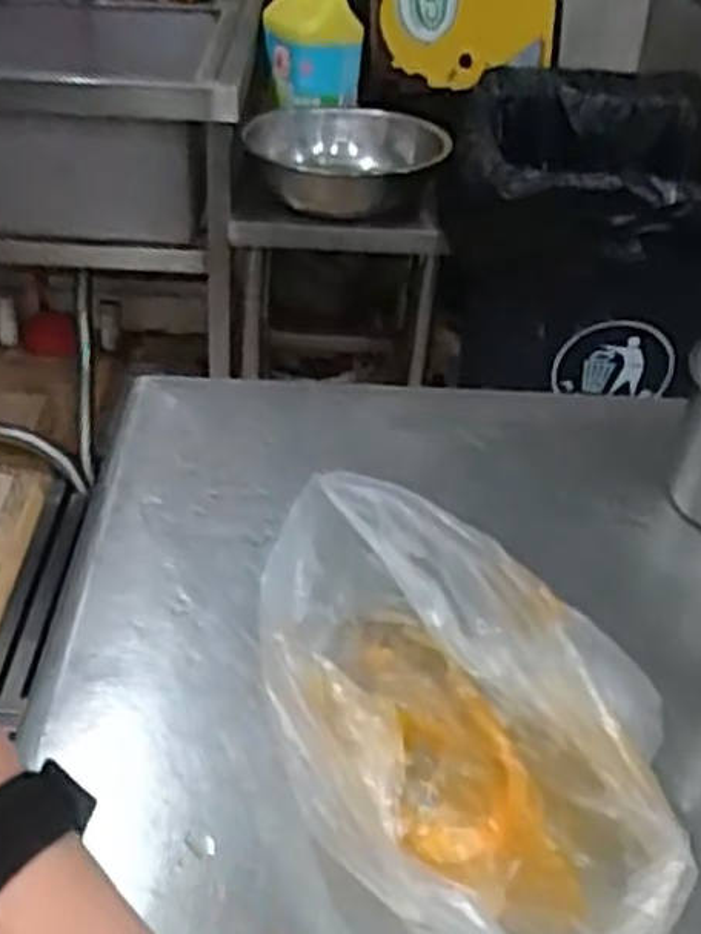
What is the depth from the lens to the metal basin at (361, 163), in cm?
160.8
